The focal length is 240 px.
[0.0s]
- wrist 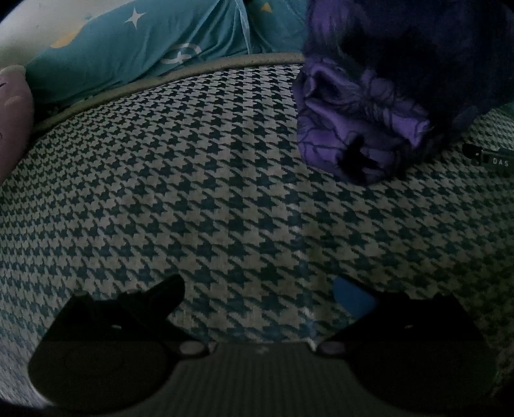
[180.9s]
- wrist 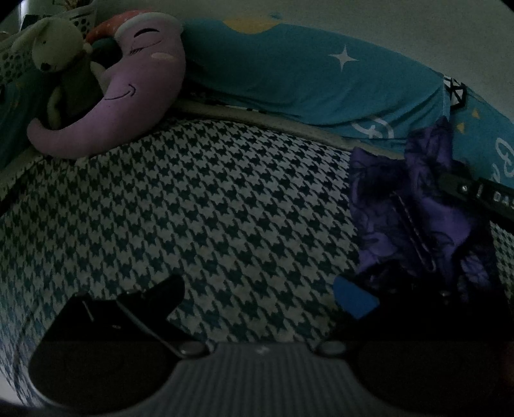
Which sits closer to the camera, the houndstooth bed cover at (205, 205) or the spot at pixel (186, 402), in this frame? the spot at pixel (186, 402)
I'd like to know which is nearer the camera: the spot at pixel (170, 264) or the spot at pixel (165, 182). the spot at pixel (170, 264)
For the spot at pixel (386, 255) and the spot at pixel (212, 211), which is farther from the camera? the spot at pixel (212, 211)
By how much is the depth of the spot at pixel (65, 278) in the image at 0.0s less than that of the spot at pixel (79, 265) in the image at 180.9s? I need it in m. 0.028 m
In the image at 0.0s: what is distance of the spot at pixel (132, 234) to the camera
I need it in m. 0.182 m
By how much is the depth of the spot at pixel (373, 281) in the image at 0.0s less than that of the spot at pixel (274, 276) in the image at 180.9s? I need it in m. 0.057 m
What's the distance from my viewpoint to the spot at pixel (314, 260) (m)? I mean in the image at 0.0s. 0.166 m
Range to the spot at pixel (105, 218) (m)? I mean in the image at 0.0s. 0.192 m
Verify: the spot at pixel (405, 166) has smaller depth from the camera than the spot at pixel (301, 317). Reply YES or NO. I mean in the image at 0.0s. NO
